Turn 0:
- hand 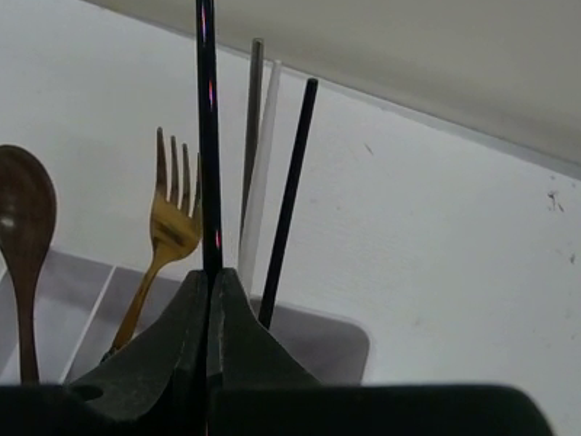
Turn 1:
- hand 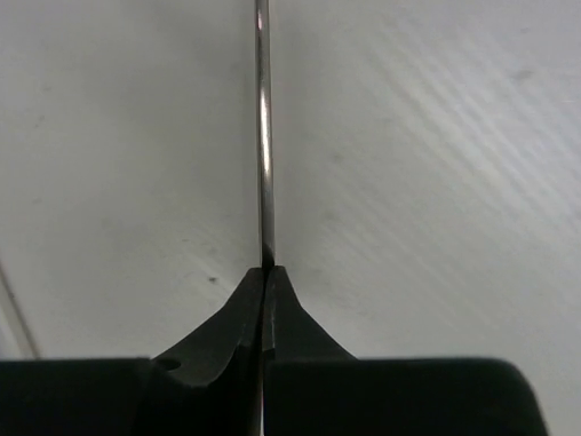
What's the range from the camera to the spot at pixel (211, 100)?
0.146 m

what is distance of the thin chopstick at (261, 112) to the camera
0.145 m

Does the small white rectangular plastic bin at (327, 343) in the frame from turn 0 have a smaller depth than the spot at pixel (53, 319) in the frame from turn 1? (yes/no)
No

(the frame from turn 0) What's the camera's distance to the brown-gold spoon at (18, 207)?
0.223 m

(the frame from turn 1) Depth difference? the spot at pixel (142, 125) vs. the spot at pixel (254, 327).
0.056 m

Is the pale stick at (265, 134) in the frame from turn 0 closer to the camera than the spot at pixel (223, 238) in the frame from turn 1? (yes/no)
No

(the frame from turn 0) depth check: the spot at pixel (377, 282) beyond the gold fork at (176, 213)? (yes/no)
Yes

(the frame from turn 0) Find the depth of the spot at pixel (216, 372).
0.082 m

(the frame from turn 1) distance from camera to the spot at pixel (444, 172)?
0.146 m

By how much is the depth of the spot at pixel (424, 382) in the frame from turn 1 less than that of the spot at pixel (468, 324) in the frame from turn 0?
0.323 m

